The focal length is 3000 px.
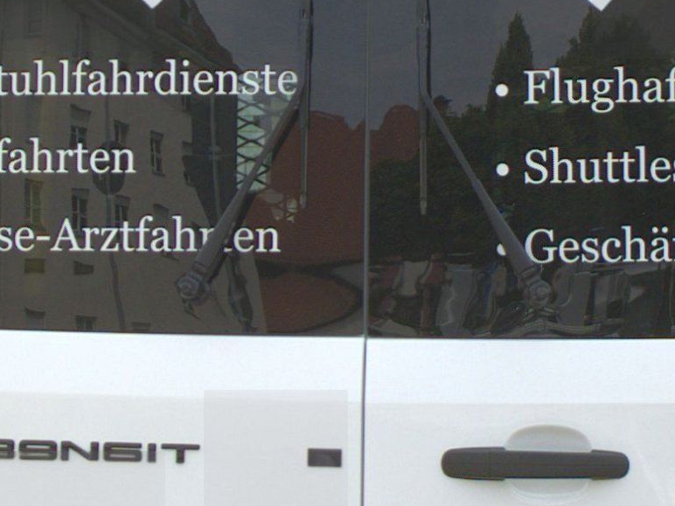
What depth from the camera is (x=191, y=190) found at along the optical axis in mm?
3825

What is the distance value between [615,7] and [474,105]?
0.22 m

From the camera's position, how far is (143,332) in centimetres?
388

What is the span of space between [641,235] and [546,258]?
13 cm

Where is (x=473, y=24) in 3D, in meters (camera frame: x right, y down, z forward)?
(0.17, -0.29, 3.83)

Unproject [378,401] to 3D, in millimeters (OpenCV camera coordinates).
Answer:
(53, 190, 3852)

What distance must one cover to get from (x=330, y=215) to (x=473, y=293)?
216mm

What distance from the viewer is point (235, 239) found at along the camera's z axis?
3.93m

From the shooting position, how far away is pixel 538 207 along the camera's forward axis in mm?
3714

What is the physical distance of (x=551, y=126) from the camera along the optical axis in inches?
147

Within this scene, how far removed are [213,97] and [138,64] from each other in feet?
0.39

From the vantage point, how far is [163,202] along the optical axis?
387 centimetres

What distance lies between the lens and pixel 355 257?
3.86m

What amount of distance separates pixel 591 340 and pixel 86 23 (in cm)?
83

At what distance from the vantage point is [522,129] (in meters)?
3.82

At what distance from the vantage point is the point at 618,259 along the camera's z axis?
151 inches

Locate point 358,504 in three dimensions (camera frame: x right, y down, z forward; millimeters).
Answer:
(26, 320, 3831)

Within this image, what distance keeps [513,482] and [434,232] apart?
13.3 inches
